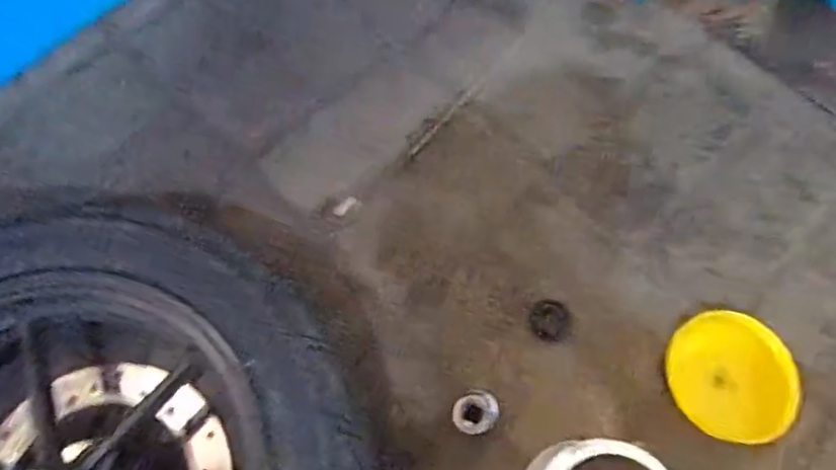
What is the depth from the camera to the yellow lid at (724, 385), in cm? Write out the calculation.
Edge pixels: (665, 377), (800, 378)
Actual size across the line of sight ≈ 11.4 cm
Size in the image = √((800 − 665)² + (378 − 377)²) = 135 px
Focal length ≈ 610 px
Distance = focal length × actual size ÷ size in the image = 610 × 11.4 ÷ 135 = 51.5 cm
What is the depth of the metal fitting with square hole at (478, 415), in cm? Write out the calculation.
Edge pixels: (451, 412), (499, 412)
Actual size across the line of sight ≈ 3.9 cm
Size in the image = 499 − 451 = 48 px
Distance = focal length × actual size ÷ size in the image = 610 × 3.9 ÷ 48 = 49.6 cm
